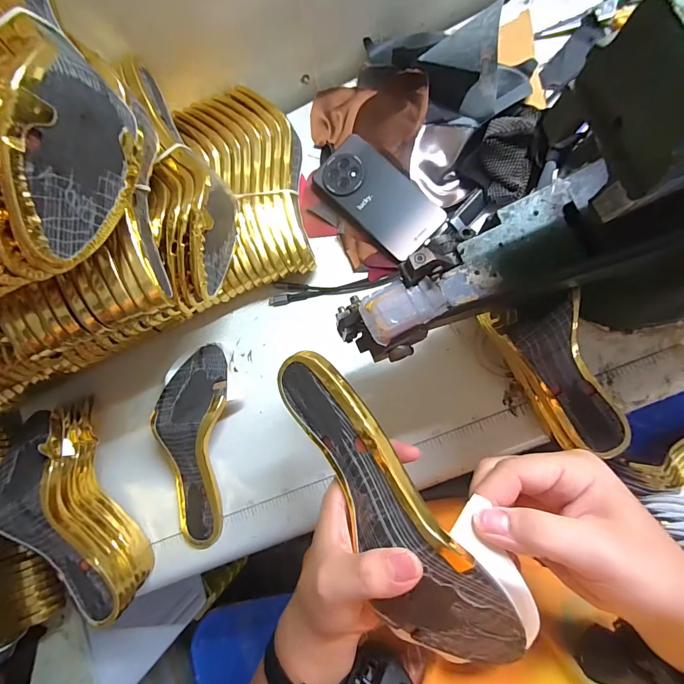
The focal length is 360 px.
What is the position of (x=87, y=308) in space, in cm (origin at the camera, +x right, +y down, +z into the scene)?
(-21.4, -2.6, 29.9)

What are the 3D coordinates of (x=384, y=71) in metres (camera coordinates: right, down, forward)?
(0.050, -0.333, 0.489)

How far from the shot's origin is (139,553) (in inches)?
16.70

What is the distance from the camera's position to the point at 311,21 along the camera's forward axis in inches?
18.02

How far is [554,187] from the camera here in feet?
0.886

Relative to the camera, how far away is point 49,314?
0.985 ft

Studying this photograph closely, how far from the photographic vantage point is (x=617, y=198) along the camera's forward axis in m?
0.175

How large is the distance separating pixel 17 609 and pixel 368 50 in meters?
0.862

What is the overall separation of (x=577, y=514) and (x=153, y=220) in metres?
0.398

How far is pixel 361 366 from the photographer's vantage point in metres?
0.452

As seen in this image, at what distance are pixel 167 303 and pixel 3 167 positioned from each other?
0.139 m

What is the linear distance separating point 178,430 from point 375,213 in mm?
349

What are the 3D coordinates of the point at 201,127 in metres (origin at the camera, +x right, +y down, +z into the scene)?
(-0.162, -0.241, 0.431)

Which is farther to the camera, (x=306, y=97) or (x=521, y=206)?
(x=306, y=97)

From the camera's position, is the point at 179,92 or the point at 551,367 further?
the point at 179,92

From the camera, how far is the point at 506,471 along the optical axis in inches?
8.61

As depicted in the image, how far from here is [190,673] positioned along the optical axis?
3.023 feet

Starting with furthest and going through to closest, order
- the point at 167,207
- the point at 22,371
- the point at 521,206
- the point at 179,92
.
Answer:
1. the point at 179,92
2. the point at 22,371
3. the point at 167,207
4. the point at 521,206

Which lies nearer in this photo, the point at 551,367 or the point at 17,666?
the point at 551,367

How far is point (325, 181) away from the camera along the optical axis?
47.0 centimetres

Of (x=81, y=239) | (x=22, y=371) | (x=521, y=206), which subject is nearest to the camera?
(x=81, y=239)

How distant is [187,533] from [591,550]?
1.411ft

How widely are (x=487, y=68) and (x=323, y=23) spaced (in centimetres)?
20.0
